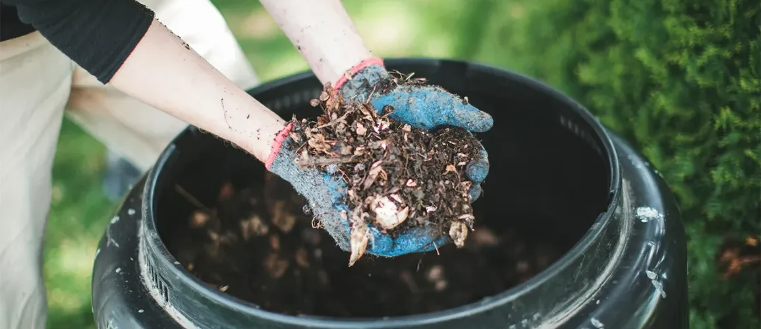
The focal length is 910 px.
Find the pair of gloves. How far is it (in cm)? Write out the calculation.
Pixel: (406, 112)
Edge pixels: (313, 210), (456, 97)
Span in the image = sqrt((456 - 313)^2 + (210 - 97)^2) = 182 px
Real span ≈ 19.6 cm
Distance = focal length * real span / span in the image = 910 * 19.6 / 182 = 98.0 cm
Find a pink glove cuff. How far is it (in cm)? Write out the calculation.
Pixel: (357, 70)
Edge pixels: (333, 87), (378, 58)
Span in the image = sqrt((378 - 333)^2 + (87 - 58)^2) = 54 px
Real span ≈ 6.2 cm
Distance = focal length * real span / span in the image = 910 * 6.2 / 54 = 104.5 cm
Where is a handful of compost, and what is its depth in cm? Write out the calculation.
Pixel: (387, 164)
Edge pixels: (281, 147), (482, 179)
Span in the image = sqrt((482 - 281)^2 + (179 - 147)^2) = 204 px
Real span ≈ 21.4 cm
Distance = focal length * real span / span in the image = 910 * 21.4 / 204 = 95.5 cm
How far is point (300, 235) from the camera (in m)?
1.26
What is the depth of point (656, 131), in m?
1.33
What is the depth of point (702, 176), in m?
1.26
